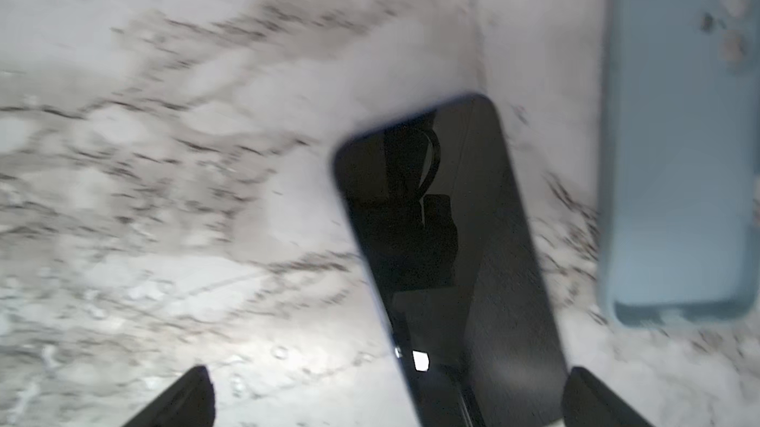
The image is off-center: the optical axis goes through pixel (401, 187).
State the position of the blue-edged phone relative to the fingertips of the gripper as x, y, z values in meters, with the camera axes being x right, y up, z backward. (0.025, 0.014, -0.059)
